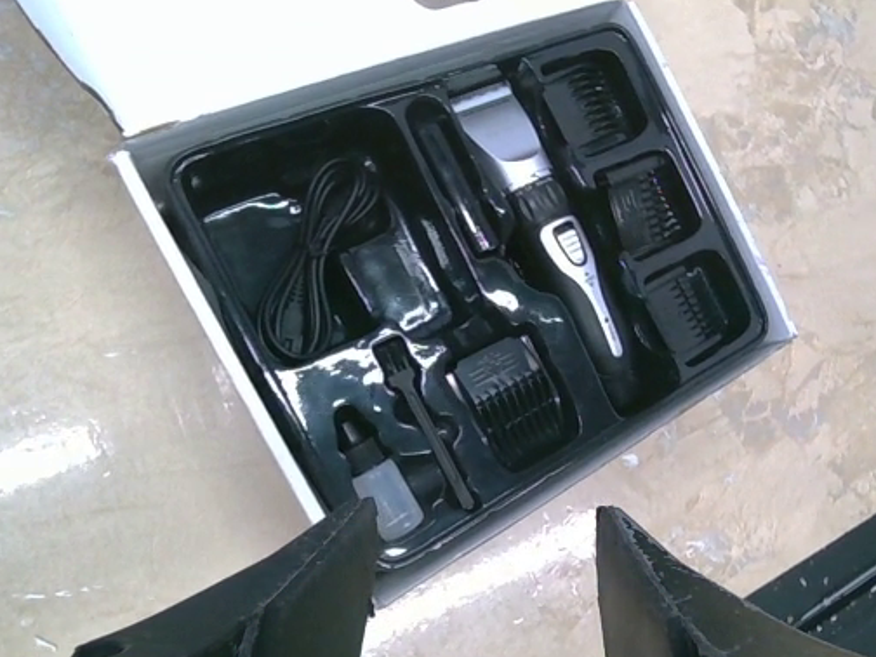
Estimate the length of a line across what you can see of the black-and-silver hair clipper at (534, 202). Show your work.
Physical size ≈ 17.8 cm
Endpoints: (478, 89), (634, 400)
Size in pixels = sqrt((634 - 478)^2 + (400 - 89)^2) = 348 px
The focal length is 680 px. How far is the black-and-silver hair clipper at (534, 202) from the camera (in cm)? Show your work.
Distance = focal length * physical size / size in pixels = 680 * 17.8 / 348 = 34.8 cm
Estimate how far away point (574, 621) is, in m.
0.371
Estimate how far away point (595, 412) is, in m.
0.331
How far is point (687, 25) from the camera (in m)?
0.455
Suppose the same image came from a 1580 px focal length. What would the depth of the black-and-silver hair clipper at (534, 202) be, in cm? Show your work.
Distance = focal length * physical size / size in pixels = 1580 * 17.8 / 348 = 80.8 cm
